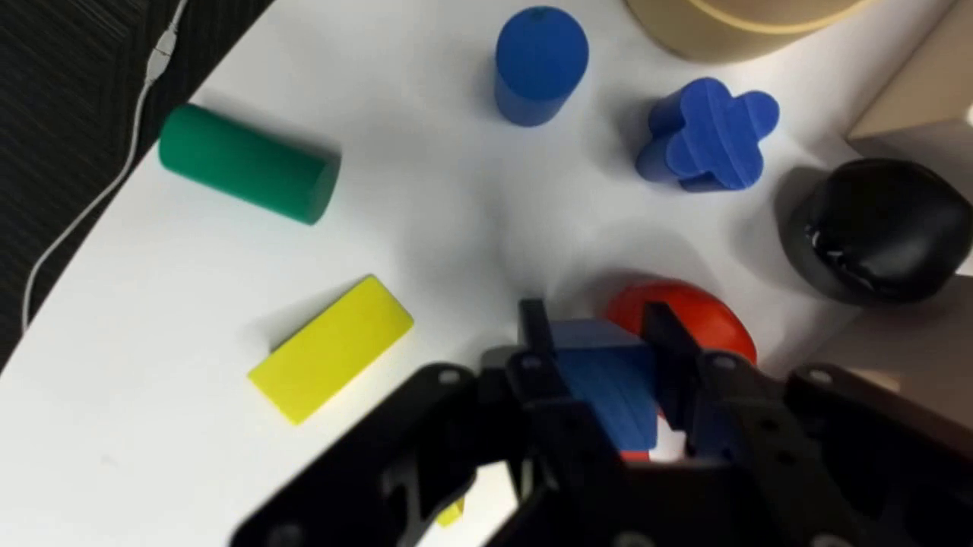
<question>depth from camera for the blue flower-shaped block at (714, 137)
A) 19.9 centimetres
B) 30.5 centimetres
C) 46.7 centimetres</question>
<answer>A) 19.9 centimetres</answer>
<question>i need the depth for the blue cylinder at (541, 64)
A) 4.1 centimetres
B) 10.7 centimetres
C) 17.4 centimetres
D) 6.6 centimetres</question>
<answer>C) 17.4 centimetres</answer>
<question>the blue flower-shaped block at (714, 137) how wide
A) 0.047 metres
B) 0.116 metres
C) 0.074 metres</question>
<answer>A) 0.047 metres</answer>
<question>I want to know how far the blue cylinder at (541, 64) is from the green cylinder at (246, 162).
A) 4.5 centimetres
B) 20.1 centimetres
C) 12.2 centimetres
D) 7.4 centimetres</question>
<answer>C) 12.2 centimetres</answer>
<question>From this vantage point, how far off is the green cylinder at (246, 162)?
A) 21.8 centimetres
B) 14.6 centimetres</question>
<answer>A) 21.8 centimetres</answer>
